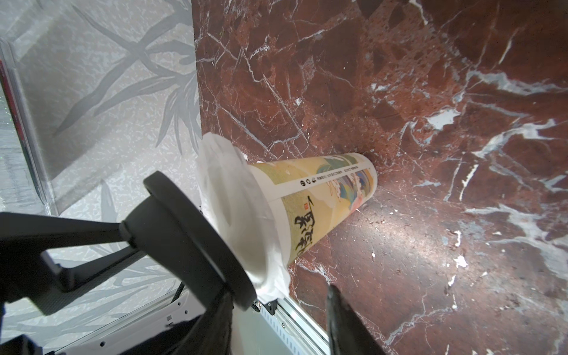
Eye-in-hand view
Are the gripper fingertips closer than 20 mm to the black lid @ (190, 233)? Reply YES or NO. NO
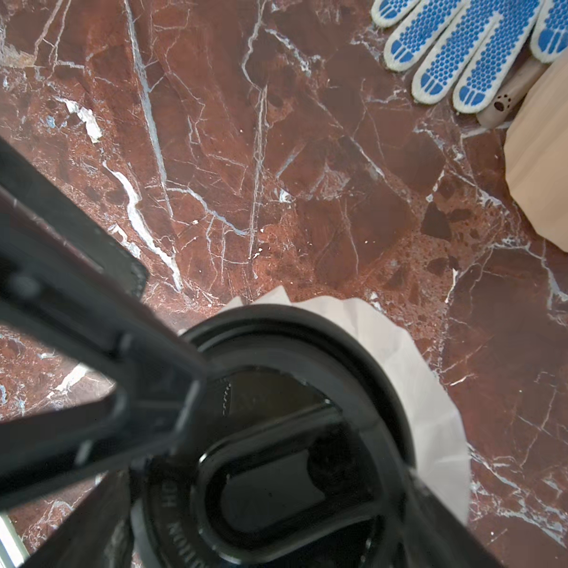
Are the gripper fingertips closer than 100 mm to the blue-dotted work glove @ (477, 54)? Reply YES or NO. NO
